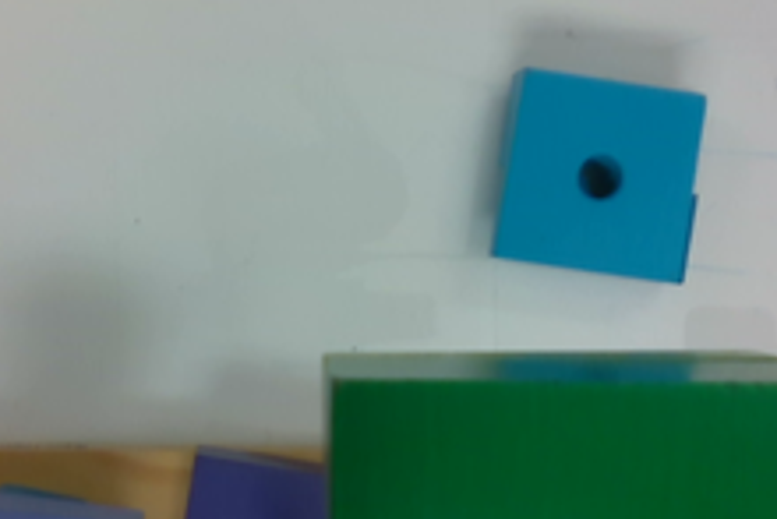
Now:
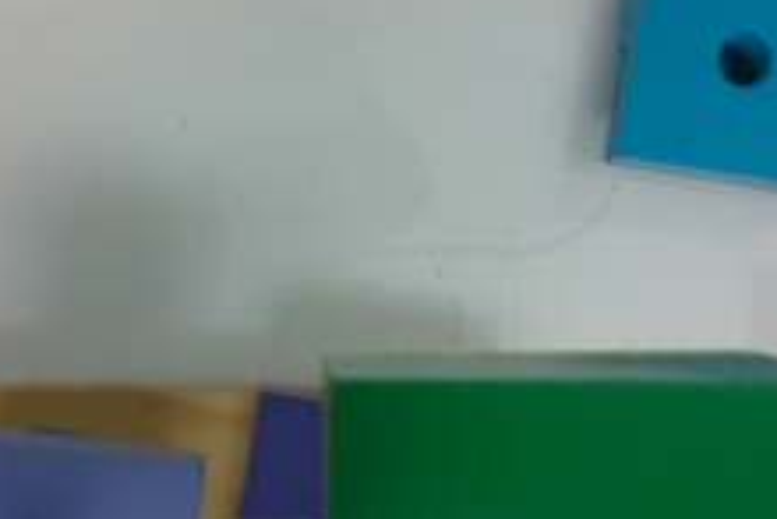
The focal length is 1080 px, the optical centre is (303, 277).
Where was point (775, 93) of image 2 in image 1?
[627, 204]
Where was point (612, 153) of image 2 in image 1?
[494, 250]
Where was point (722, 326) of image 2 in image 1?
hidden
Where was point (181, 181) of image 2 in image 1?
[134, 272]
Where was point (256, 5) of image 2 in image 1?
[197, 124]
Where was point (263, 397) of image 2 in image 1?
[197, 458]
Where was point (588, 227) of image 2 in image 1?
[477, 311]
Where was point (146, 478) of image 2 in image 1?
out of view
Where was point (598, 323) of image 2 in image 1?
hidden
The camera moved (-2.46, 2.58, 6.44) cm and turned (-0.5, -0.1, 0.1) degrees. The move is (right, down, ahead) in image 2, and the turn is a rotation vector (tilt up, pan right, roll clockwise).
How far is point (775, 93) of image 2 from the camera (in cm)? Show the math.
Same point in image 1: (627, 204)
Lens distortion: small
Without the rotation = (627, 204) rotated by (0.5, 0.1, -0.1) degrees = (629, 194)
Disparity in x = 629 - 775 = -146 px
Pixels from centre = 629 - 303 = 326 px
Depth = (focal length * move right - pixels from centre * move ahead) / disparity = (1080 * (-2.46) - 326 * 6.44) / (-146) = (-2656.8 - 2099.44) / (-146) = -4756.24 / (-146) = 32.6 cm
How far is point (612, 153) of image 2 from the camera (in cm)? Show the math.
Same point in image 1: (494, 250)
Lens distortion: small
Without the rotation = (494, 250) rotated by (0.5, 0.1, -0.1) degrees = (496, 240)
Disparity in x = 496 - 612 = -116 px
Pixels from centre = 496 - 303 = 193 px
Depth = (focal length * move right - pixels from centre * move ahead) / disparity = (1080 * (-2.46) - 193 * 6.44) / (-116) = (-2656.8 - 1242.92) / (-116) = -3899.72 / (-116) = 33.6 cm
